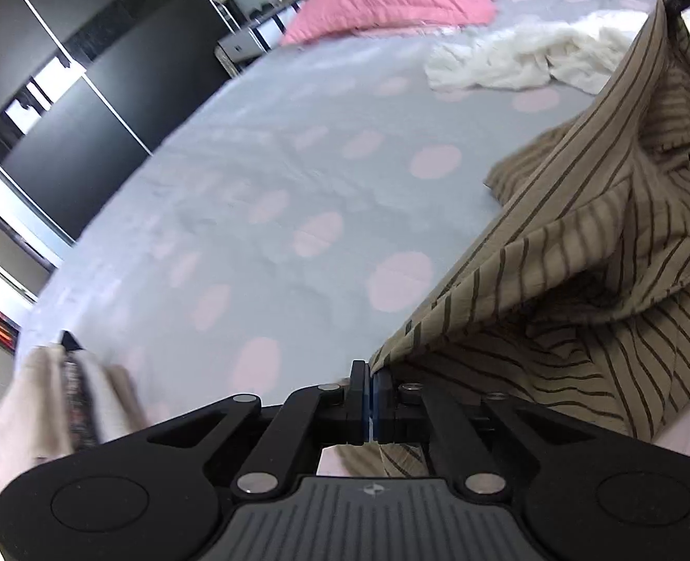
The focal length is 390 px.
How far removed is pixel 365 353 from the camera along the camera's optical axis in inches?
13.63

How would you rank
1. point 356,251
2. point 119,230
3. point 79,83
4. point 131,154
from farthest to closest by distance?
point 131,154, point 79,83, point 119,230, point 356,251

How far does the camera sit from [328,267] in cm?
44.0

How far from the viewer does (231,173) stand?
762 mm

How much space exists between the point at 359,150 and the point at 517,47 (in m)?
0.291

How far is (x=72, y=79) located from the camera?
158.0cm

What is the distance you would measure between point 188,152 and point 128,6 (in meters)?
1.585

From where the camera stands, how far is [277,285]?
466 mm

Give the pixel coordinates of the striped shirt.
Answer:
[630,220]

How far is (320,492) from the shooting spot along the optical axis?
0.193ft

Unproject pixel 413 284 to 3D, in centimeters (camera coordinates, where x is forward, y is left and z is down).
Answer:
(36.8, -6.5, 0.4)

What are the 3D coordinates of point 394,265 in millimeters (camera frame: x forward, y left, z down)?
(393, -50, -15)

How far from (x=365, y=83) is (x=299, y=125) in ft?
0.533

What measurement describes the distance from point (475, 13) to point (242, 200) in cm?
67.8

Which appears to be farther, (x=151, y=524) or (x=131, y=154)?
(x=131, y=154)

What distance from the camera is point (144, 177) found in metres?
1.162

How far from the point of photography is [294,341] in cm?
39.8

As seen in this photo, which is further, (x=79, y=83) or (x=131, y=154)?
(x=131, y=154)
